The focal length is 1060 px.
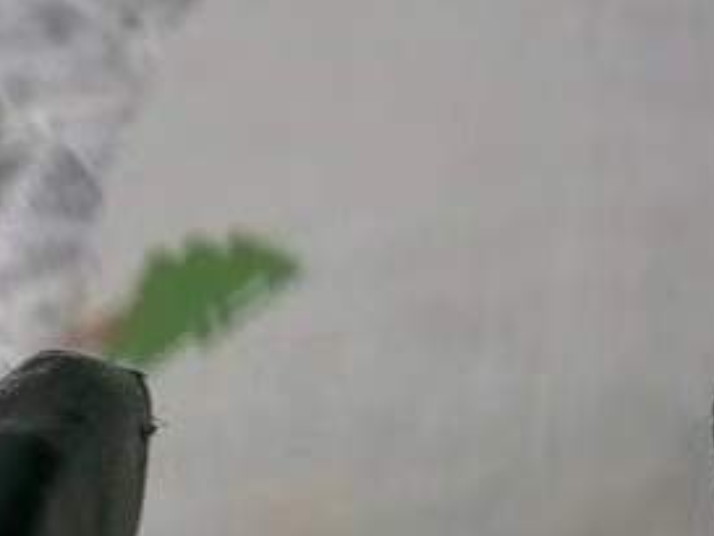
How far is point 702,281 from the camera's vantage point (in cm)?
16.6

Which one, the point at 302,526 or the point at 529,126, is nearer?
the point at 302,526

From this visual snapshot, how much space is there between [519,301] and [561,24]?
3.52 inches

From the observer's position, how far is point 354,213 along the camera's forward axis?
19.6 centimetres

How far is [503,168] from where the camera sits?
7.78 inches

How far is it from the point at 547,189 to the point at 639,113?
2.8cm

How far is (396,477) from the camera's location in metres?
0.153

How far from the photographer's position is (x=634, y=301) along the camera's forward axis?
165 mm

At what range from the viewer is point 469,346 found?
0.542 ft

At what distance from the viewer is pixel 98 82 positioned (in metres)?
0.538

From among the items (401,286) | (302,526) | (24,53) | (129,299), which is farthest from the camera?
(24,53)

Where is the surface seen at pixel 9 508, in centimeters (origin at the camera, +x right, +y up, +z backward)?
(-2.2, -1.5, -6.7)

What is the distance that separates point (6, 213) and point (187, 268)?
25.4cm

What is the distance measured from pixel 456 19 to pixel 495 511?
0.132 meters

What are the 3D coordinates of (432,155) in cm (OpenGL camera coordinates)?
(1.5, 2.1, -20.4)

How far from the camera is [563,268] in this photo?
17.4 cm

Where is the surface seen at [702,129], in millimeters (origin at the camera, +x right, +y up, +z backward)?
(63, 25, -195)

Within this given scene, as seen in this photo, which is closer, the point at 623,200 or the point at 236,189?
the point at 623,200

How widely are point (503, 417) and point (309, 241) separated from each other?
0.183ft

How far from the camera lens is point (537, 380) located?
0.517ft

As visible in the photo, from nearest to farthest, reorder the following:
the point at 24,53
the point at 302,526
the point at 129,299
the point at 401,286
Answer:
1. the point at 302,526
2. the point at 401,286
3. the point at 129,299
4. the point at 24,53
